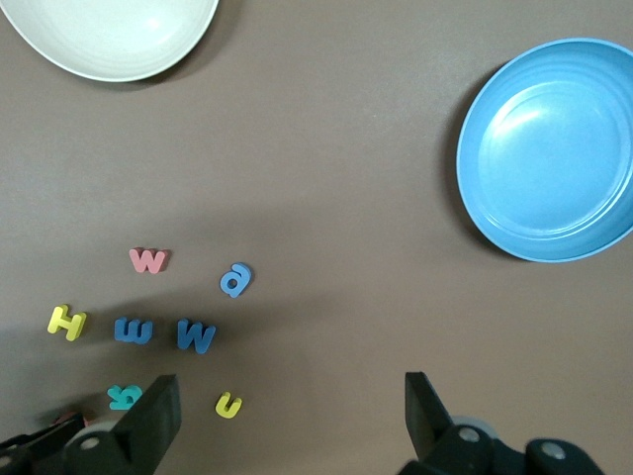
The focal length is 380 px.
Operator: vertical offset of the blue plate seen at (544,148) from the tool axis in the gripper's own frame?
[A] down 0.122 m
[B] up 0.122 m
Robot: [B] up 0.122 m
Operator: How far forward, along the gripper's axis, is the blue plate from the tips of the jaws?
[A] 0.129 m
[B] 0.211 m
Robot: [B] 0.211 m
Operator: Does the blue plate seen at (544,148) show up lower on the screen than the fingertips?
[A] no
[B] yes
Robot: [A] no
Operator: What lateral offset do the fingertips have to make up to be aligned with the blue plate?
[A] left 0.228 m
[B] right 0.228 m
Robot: [B] right 0.228 m
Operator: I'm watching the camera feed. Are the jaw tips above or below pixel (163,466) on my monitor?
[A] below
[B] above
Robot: [B] above
